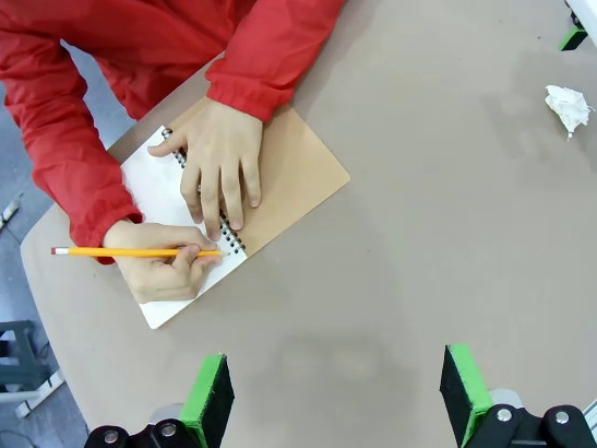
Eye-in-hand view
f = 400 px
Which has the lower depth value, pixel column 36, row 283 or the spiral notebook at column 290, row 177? The spiral notebook at column 290, row 177.
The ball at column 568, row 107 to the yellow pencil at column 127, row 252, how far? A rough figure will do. 50 cm.
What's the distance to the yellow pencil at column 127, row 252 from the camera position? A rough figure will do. 38 cm.
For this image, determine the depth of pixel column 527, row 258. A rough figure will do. 34 cm.
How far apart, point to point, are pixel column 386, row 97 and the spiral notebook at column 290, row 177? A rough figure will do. 14 cm.
